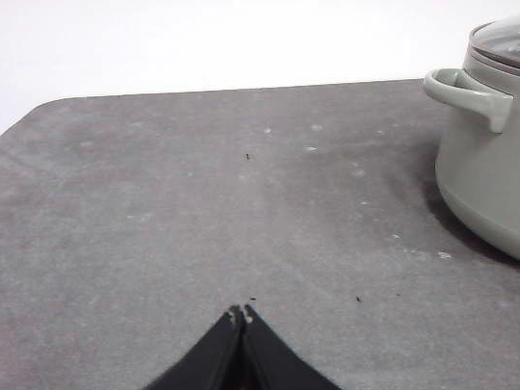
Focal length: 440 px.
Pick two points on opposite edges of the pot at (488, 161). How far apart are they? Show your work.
Physical size ≈ 17.7 cm
Edges: (482, 26), (482, 237)
Size in the image = 237 - 26 = 211 px
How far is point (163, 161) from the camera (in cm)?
51.6
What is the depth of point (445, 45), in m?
0.722
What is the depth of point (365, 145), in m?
0.519
